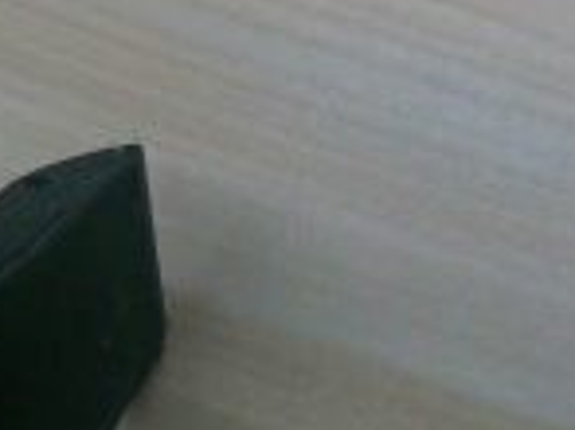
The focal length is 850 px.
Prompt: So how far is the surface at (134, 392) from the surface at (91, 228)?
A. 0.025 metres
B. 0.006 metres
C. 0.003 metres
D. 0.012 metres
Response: A

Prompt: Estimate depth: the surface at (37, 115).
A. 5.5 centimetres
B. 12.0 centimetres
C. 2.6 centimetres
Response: B

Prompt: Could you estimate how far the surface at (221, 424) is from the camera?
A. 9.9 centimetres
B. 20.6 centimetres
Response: A

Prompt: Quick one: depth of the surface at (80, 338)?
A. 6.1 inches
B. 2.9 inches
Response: B

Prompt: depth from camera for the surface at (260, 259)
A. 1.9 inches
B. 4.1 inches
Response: B

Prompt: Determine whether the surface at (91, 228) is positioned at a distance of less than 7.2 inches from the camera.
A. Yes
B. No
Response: A

